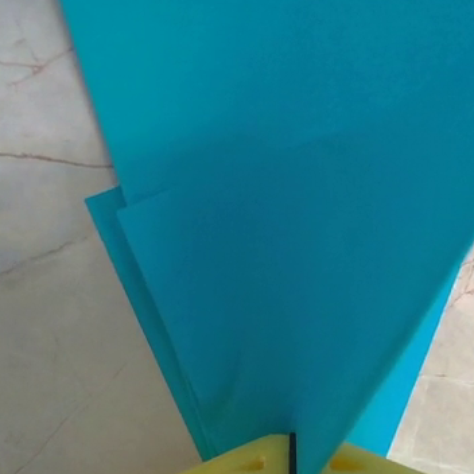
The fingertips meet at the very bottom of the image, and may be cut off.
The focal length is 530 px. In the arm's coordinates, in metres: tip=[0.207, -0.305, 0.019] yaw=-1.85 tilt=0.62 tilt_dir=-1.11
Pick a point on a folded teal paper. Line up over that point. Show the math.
Folded teal paper: pixel (341, 182)
Going straight down, the gripper lands at: (288, 457)
Gap right in the picture ≈ 0.010 m
Gap up in the picture ≈ 0.050 m
Picture right, in the arm's axes = (cos(yaw), sin(yaw)) = (cos(-1.85), sin(-1.85)) = (-0.276, -0.961)
Picture up, in the arm's axes = (-sin(yaw), cos(yaw)) = (0.961, -0.276)
Move = gap right × picture right + gap up × picture up = 0.010 × (-0.276, -0.961) + 0.050 × (0.961, -0.276) = (0.045, -0.023) m
New position = tip + move = (0.207, -0.305) + (0.045, -0.023) = (0.252, -0.328) m
Distance to move = √(0.045² + (-0.023)²) = 0.051 m
Lined up already (within 0.02 m)? 0.051 ≥ 0.02, so no
